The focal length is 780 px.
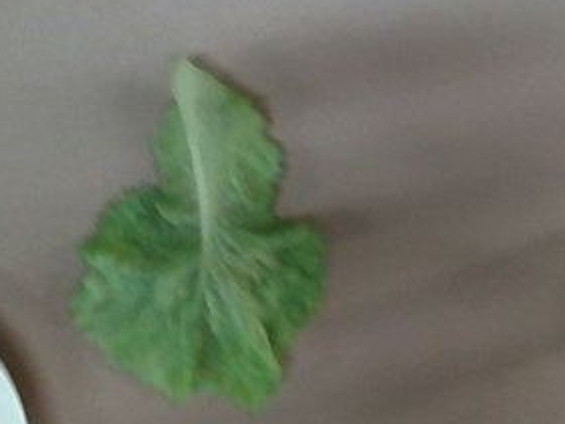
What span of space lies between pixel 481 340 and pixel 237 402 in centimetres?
13.0

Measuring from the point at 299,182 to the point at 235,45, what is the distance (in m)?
0.072

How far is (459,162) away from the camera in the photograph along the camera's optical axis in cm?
37.3

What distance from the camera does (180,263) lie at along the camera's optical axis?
379mm

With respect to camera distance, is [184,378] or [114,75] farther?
[184,378]

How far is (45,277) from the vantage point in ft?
1.326

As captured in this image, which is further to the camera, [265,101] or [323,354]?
[323,354]

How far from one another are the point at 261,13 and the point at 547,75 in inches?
5.39

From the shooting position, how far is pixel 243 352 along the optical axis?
39.0 centimetres

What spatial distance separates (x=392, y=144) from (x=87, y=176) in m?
0.148

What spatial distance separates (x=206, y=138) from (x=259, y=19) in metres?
0.060

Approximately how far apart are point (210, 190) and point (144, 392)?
0.404 ft

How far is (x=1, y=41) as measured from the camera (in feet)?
1.214

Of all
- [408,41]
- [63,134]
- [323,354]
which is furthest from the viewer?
[323,354]

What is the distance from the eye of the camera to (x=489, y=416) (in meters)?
0.411

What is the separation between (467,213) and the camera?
1.246 feet

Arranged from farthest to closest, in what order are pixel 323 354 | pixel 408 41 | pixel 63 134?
pixel 323 354 > pixel 63 134 > pixel 408 41

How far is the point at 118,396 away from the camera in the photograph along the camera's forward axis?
1.383 feet

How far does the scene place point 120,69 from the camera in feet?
1.217

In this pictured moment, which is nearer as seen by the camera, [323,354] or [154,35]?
[154,35]

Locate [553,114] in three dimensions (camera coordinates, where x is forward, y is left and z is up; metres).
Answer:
(0.363, -0.130, 0.047)

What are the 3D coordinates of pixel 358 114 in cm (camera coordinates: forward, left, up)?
(37.0, -3.6, 4.7)

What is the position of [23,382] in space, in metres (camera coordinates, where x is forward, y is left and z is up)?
(0.422, 0.135, -0.089)
